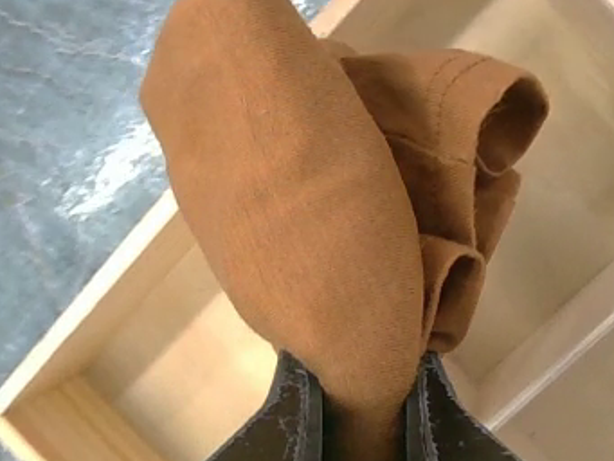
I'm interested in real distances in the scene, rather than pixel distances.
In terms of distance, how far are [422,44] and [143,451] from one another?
179 millimetres

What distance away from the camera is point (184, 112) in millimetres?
130

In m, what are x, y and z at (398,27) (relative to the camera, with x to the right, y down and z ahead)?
(0.030, -0.066, 0.231)

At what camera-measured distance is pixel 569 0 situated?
0.199 m

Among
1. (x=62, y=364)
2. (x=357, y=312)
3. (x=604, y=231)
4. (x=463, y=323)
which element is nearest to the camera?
(x=357, y=312)

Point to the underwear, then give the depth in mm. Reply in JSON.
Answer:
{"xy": [296, 193], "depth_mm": 116}

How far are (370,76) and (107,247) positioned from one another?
16.7 cm

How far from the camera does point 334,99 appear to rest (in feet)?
0.394

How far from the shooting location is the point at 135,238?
214 mm

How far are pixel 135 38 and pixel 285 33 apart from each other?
153 millimetres

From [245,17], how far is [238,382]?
169mm

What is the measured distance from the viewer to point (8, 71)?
27.5cm

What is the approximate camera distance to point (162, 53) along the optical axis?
13.3 cm

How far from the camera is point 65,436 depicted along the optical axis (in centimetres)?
24.8

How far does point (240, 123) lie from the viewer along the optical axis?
0.120m

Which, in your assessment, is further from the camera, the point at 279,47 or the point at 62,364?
the point at 62,364

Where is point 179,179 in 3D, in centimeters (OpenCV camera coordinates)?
(-2.4, -0.9, 13.6)

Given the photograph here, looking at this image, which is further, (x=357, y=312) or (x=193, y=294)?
(x=193, y=294)
